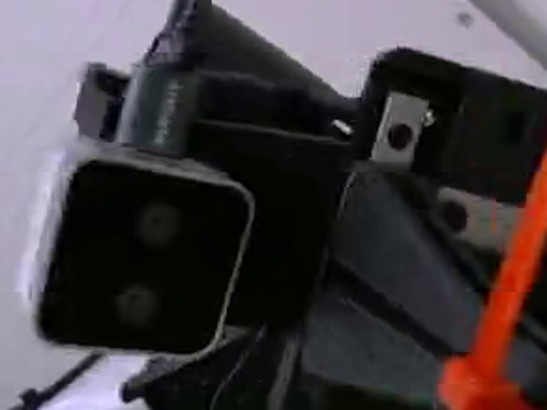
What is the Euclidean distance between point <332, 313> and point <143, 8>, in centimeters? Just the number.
71.3

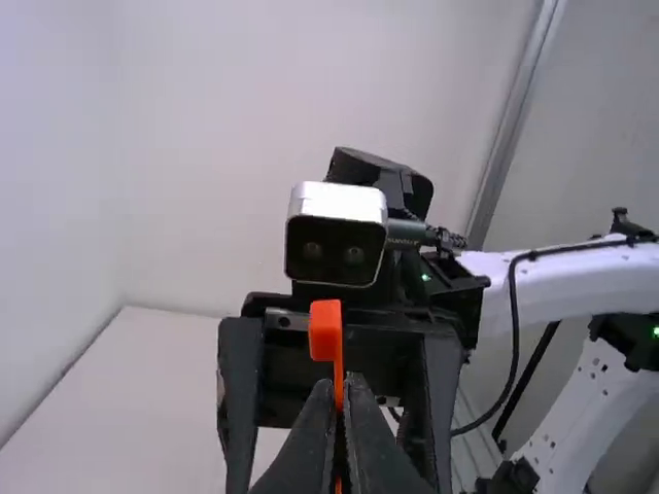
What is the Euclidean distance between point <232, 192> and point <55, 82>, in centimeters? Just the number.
36.3

